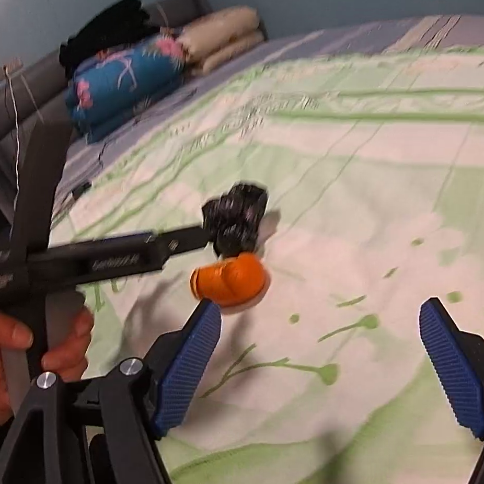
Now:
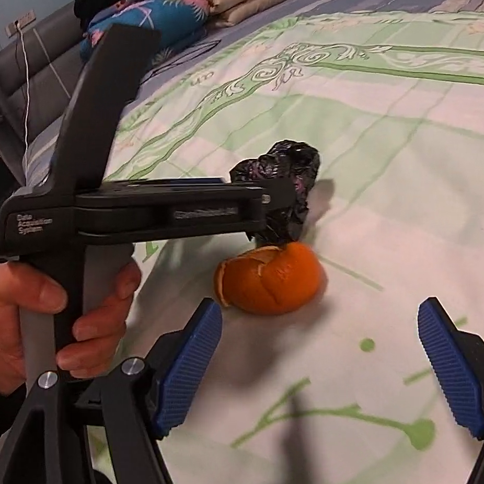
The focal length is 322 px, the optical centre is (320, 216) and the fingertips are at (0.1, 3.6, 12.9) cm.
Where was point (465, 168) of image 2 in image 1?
[380, 191]
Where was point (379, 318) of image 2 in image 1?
[304, 300]
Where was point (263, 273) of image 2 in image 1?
[223, 274]
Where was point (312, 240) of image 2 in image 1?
[262, 254]
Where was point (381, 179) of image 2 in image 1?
[316, 206]
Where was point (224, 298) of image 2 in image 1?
[198, 294]
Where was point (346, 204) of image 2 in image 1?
[288, 226]
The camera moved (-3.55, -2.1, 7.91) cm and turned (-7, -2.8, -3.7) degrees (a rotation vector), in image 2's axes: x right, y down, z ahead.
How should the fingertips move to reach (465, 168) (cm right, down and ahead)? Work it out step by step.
Same point in image 1: (380, 191)
Lens distortion: too large to triangulate
Estimated depth ≈ 23.0 cm
Right of the camera ≈ 11.3 cm
Down from the camera ≈ -3.8 cm
From the fingertips = (right, down, depth) - fingertips = (11.3, -3.8, 23.0) - (0.1, 3.6, 12.9) = (11.2, -7.4, 10.1) cm
Would closing now pinch that exact spot? no
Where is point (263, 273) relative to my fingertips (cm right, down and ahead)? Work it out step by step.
Same point in image 1: (223, 274)
Lens distortion: small
Without the rotation = (223, 274) rotated by (7, 2.8, 3.7) degrees = (239, 228)
Parallax in y = 228 - 273 = -45 px
Pixels from centre = 228 - 216 = 12 px
Depth = (focal length * move down - pixels from centre * move ahead) / parallax = (322 * (-2.1) - 12 * 7.91) / (-45) = (-676.2 - 94.92) / (-45) = -771.12 / (-45) = 17.1 cm
Right of the camera = (x - centre x) * depth / focal length = (263 - 320) * 17.1 / 322 = -3.0 cm
Down from the camera = (y - centre y) * depth / focal length = (273 - 216) * 17.1 / 322 = 3.0 cm
From the fingertips = (right, down, depth) - fingertips = (-3.0, 3.0, 17.1) - (0.1, 3.6, 12.9) = (-3.1, -0.6, 4.2) cm
Would closing now pinch that exact spot? no
